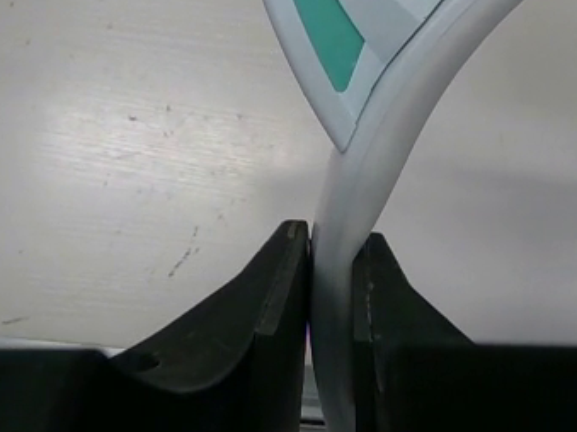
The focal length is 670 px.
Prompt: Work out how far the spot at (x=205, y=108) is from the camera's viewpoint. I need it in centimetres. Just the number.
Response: 49.0

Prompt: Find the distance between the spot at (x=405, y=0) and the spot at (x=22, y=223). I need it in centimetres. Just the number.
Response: 43.3

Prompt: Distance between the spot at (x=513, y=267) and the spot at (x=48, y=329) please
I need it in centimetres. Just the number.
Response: 33.9

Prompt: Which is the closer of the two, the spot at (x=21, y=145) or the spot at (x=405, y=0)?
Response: spot at (x=405, y=0)

